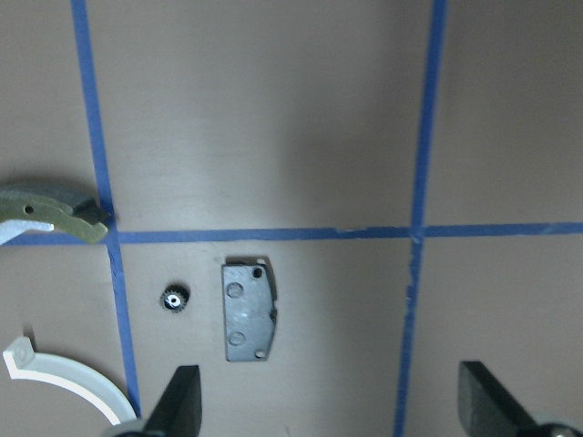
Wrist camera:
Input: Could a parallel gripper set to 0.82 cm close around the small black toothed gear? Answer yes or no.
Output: no
